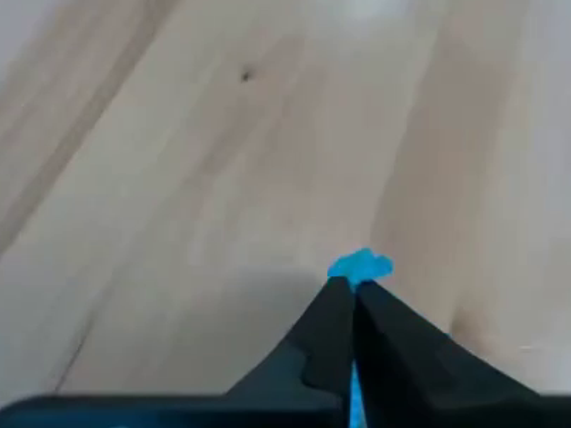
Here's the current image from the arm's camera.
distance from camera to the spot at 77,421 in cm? 3.7
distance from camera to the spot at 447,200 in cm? 18.3
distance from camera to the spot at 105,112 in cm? 13.4
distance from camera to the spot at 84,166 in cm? 12.9
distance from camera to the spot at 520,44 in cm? 22.7
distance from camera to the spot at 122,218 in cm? 13.0
